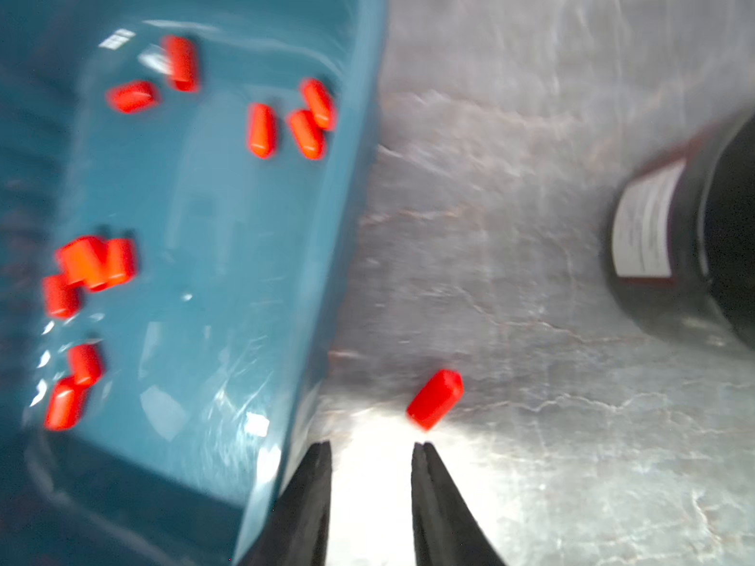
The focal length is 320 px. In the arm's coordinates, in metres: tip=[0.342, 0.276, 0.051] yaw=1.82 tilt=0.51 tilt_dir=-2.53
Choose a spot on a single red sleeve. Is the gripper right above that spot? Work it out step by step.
Single red sleeve: at (434, 398)
Going straight down, the gripper lands at: (386, 416)
Gap right in the picture ≈ 0.019 m
Gap up in the picture ≈ 0.010 m
Picture right, in the arm's axes = (cos(yaw), sin(yaw)) = (cos(1.82), sin(1.82)) = (-0.247, 0.969)
Picture up, in the arm's axes = (-sin(yaw), cos(yaw)) = (-0.969, -0.247)
Move = gap right × picture right + gap up × picture up = 0.019 × (-0.247, 0.969) + 0.010 × (-0.969, -0.247) = (-0.014, 0.016) m
Target = tip + move = (0.342, 0.276) + (-0.014, 0.016) = (0.328, 0.292) m
Distance to move = √((-0.014)² + 0.016²) = 0.021 m
Lined up (within 0.02 m)? 0.021 ≥ 0.02, so no
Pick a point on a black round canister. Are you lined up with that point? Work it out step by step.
Black round canister: at (744, 239)
Going straight down, the gripper lands at: (386, 416)
Gap right in the picture ≈ 0.077 m
Gap up in the picture ≈ 0.058 m
Picture right, in the arm's axes = (cos(yaw), sin(yaw)) = (cos(1.82), sin(1.82)) = (-0.247, 0.969)
Picture up, in the arm's axes = (-sin(yaw), cos(yaw)) = (-0.969, -0.247)
Move = gap right × picture right + gap up × picture up = 0.077 × (-0.247, 0.969) + 0.058 × (-0.969, -0.247) = (-0.075, 0.060) m
Target = tip + move = (0.342, 0.276) + (-0.075, 0.060) = (0.267, 0.336) m
Distance to move = √((-0.075)² + 0.060²) = 0.096 m
Lined up (within 0.02 m)? 0.096 ≥ 0.02, so no
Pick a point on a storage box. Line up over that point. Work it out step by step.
Storage box: at (214, 215)
Going straight down, the gripper lands at: (386, 416)
Gap right in the picture ≈ -0.076 m
Gap up in the picture ≈ 0.077 m
Picture right, in the arm's axes = (cos(yaw), sin(yaw)) = (cos(1.82), sin(1.82)) = (-0.247, 0.969)
Picture up, in the arm's axes = (-sin(yaw), cos(yaw)) = (-0.969, -0.247)
Move = gap right × picture right + gap up × picture up = -0.076 × (-0.247, 0.969) + 0.077 × (-0.969, -0.247) = (-0.056, -0.093) m
Target = tip + move = (0.342, 0.276) + (-0.056, -0.093) = (0.286, 0.183) m
Distance to move = √((-0.056)² + (-0.093)²) = 0.109 m
Lined up to begin with (within 0.02 m)? 0.109 ≥ 0.02, so no
